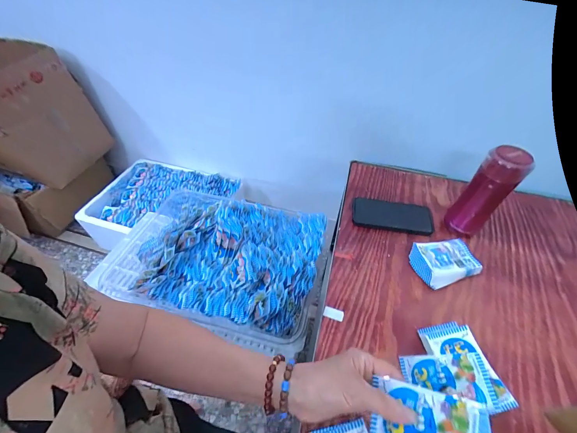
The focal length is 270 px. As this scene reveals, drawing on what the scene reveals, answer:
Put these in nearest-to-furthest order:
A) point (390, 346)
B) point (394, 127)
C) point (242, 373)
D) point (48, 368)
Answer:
1. point (48, 368)
2. point (242, 373)
3. point (390, 346)
4. point (394, 127)

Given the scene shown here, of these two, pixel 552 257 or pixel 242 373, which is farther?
pixel 552 257

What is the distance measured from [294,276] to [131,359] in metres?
0.32

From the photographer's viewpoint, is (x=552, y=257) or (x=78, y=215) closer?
(x=552, y=257)

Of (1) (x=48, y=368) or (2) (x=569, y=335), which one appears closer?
(1) (x=48, y=368)

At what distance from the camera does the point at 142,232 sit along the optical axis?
0.82 m

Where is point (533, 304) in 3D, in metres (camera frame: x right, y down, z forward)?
(0.431, 0.154, 0.467)

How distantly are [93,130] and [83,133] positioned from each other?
0.04 m

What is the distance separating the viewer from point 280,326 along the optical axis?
1.650 feet

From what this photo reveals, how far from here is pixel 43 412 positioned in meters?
0.17

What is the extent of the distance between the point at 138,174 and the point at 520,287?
1427mm

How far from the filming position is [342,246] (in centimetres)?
54.0

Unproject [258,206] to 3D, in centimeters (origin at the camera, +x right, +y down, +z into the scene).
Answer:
(-8.1, -2.7, 72.6)

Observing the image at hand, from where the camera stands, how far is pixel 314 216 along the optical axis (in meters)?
0.68

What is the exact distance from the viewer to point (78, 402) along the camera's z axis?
192 millimetres

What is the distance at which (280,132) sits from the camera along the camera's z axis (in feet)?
3.07

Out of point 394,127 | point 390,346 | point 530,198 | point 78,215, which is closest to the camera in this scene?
point 390,346

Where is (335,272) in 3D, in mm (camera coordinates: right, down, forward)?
(88, 104, 498)

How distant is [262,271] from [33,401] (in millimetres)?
433

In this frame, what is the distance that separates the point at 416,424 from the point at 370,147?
0.95 metres

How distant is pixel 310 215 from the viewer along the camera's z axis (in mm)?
690

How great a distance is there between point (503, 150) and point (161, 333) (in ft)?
1.92

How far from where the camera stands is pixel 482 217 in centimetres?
52.3
